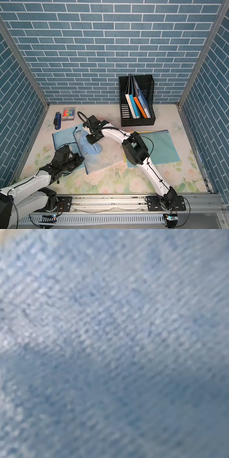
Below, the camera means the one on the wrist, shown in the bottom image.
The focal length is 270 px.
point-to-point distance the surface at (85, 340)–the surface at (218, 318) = 0.040 m.
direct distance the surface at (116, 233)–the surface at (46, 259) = 0.023 m.
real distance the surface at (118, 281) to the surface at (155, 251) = 0.014 m.
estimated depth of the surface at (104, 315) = 0.086 m.
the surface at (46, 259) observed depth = 0.083 m.
